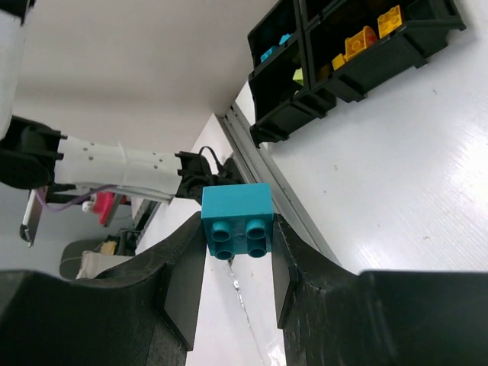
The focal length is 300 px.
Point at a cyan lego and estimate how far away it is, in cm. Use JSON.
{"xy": [238, 213], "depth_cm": 13.1}
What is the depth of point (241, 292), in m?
0.564
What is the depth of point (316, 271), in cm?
7.7
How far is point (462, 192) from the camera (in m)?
0.313
